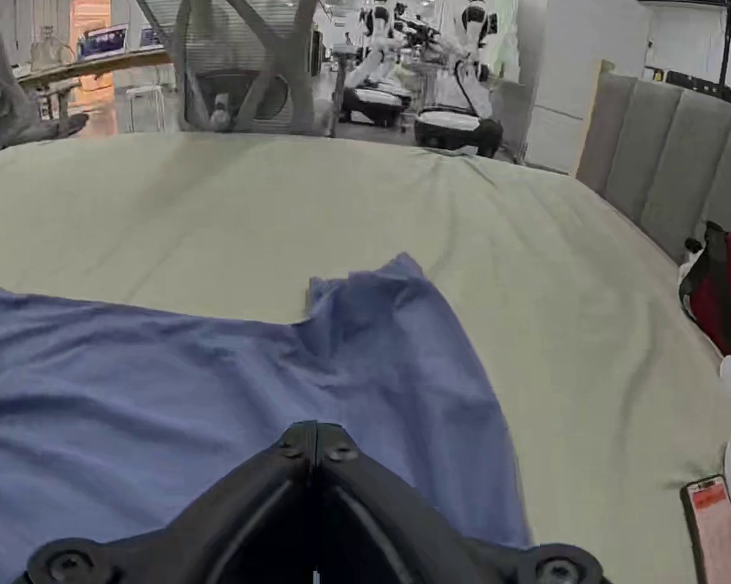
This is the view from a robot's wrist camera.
[request] is the spot at (167, 58) closer than 200 centimeters to the camera
Yes or no?
[reply] Yes.
[request] Measure how far the spot at (255, 10) and the spot at (377, 190) are from each other. Measure in centimeters. Roughly is fine. Number only.
[reply] 55
[request] What's the distance between the spot at (420, 62) and the spot at (167, 58)? Measure in centimeters. Roughly is fine. Number only.
[reply] 248
[request] Is the spot at (377, 190) less than 100 centimeters away from where the picture was taken? Yes or no?
[reply] Yes.
[request] The spot at (487, 129) and the spot at (582, 140): distance? Measure in centimeters. Roughly is fine. Number only.
[reply] 180
[request] Which is farther out, the spot at (487, 129) or the spot at (163, 142)?
[reply] spot at (487, 129)
